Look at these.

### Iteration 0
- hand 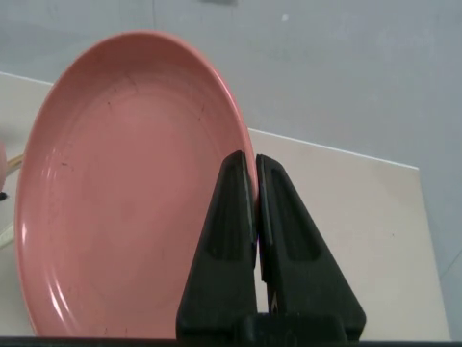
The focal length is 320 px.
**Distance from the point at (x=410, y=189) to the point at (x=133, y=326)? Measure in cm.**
62.6


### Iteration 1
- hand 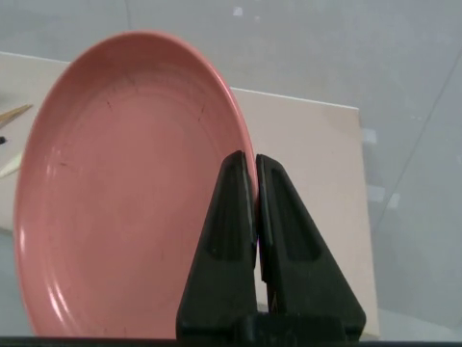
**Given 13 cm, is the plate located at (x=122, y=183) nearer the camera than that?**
No

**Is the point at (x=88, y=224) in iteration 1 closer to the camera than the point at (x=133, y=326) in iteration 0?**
No


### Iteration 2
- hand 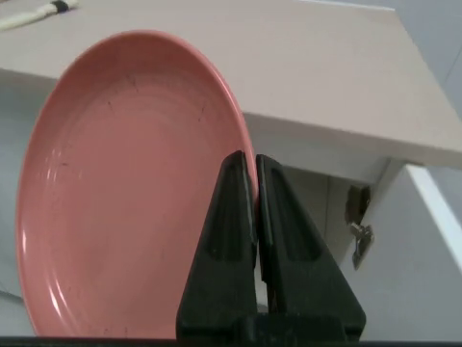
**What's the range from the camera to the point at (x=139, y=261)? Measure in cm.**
16.0

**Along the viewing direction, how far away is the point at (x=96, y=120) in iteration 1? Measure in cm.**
18.4

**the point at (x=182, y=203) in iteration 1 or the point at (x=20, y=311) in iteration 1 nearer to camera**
point at (x=182, y=203) in iteration 1

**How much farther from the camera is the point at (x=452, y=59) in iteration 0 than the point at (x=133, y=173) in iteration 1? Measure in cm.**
37.6

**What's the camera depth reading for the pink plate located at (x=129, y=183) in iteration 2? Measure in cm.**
16.9

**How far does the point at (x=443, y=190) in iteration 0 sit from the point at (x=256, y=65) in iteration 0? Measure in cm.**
48.2

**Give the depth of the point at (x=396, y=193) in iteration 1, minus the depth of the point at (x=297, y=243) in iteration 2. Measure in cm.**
81.5

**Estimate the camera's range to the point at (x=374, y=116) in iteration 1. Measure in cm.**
79.1

